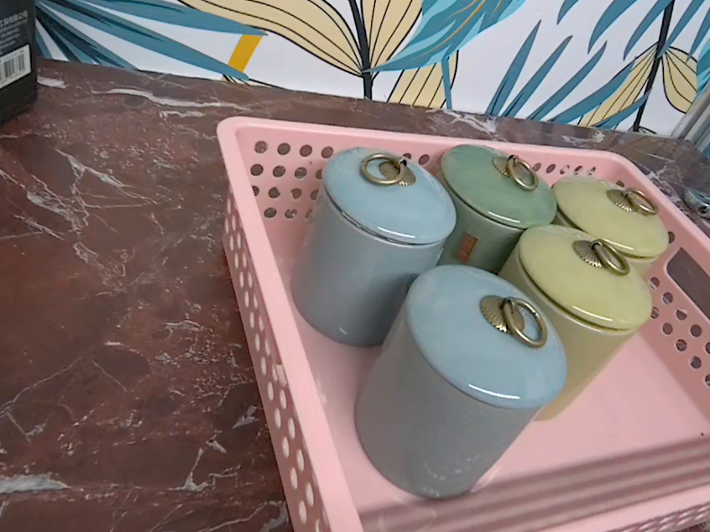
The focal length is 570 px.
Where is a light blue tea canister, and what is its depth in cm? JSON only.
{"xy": [469, 369], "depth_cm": 24.1}
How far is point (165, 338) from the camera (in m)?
0.317
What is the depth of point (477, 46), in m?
0.646
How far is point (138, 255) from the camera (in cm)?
35.4
